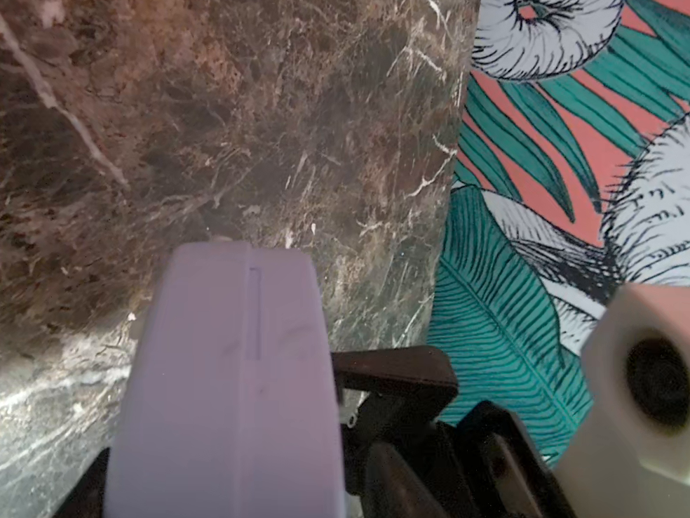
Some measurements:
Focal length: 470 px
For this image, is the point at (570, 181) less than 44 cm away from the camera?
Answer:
no
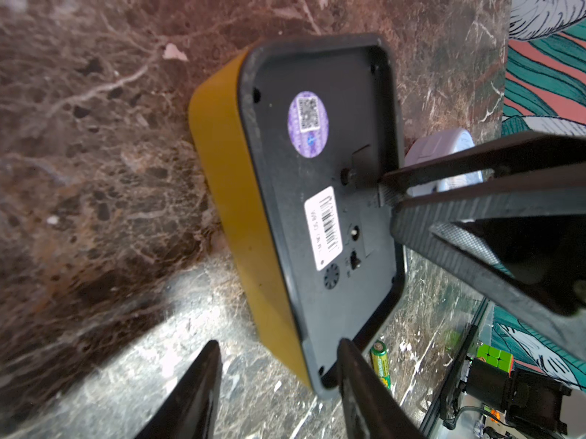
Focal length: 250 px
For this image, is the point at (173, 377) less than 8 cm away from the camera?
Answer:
no
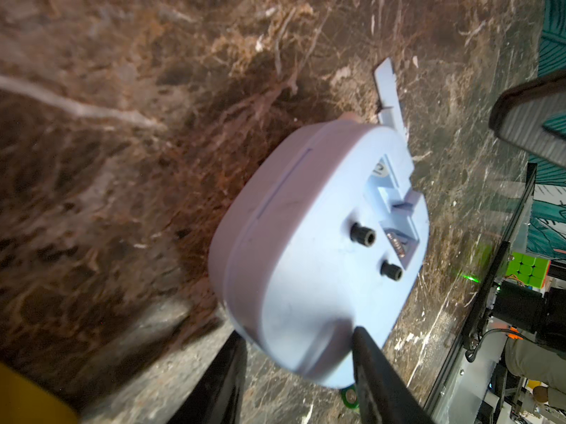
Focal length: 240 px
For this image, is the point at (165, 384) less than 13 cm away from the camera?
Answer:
yes
